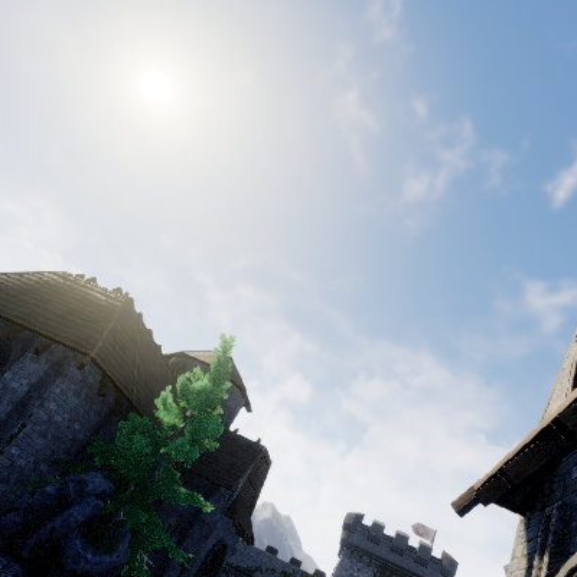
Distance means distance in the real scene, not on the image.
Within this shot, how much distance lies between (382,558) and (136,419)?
3746 centimetres

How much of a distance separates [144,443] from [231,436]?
42.0 feet

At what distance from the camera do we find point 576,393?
3.58 m

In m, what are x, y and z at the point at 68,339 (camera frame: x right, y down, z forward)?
(-6.69, 1.73, 15.28)

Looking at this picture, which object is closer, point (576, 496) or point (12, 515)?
point (576, 496)

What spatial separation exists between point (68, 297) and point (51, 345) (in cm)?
285

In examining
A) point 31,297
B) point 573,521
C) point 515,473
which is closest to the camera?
point 515,473

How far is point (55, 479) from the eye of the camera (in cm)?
1438

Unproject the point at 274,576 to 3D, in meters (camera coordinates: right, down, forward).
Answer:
(-1.33, 29.51, 44.67)

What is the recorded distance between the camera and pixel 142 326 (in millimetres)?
19890

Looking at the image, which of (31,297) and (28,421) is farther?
(31,297)

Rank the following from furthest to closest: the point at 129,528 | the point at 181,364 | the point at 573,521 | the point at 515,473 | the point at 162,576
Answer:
the point at 181,364, the point at 162,576, the point at 129,528, the point at 573,521, the point at 515,473

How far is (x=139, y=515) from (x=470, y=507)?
11.0 m

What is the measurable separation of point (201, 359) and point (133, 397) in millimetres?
11145

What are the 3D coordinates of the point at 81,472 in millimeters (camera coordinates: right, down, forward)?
(-6478, 5961, 15116)

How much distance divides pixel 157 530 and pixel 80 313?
7.68 metres

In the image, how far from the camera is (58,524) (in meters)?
11.5

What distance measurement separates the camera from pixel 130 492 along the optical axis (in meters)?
14.9

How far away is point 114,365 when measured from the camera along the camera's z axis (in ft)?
53.5

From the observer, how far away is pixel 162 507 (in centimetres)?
2347

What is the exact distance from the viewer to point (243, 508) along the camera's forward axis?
2553 cm

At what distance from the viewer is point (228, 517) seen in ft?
76.2

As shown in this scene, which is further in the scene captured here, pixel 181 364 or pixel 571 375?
pixel 181 364
